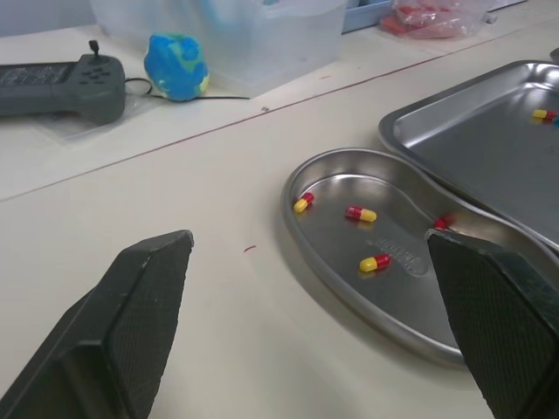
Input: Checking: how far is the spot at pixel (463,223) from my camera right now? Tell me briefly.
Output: 22.4cm.
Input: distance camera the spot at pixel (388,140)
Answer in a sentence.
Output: It's about 27.1cm away.
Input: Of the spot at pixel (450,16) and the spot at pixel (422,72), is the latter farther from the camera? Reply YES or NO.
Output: NO
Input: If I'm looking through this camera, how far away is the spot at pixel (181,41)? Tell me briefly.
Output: Around 32.2cm.
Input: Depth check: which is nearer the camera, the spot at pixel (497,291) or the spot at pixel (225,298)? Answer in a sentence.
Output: The spot at pixel (497,291) is closest.
